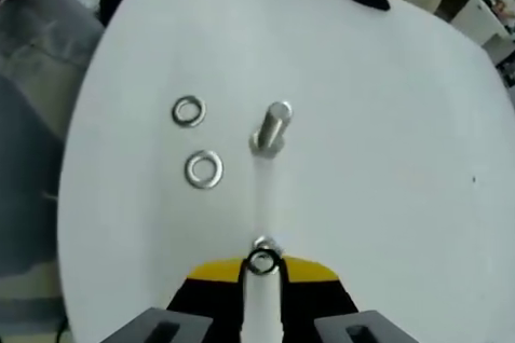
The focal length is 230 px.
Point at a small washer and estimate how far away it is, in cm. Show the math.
Pixel: (205, 183)
Opposite edges: (204, 150), (204, 189)
Span in the image = 189 − 150 = 39 px
Physical span ≈ 3.7 cm
Distance = focal length × physical span ÷ span in the image = 230 × 3.7 ÷ 39 = 21.8 cm
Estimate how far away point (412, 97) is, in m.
0.274
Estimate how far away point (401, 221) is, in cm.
21.4
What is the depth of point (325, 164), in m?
0.224
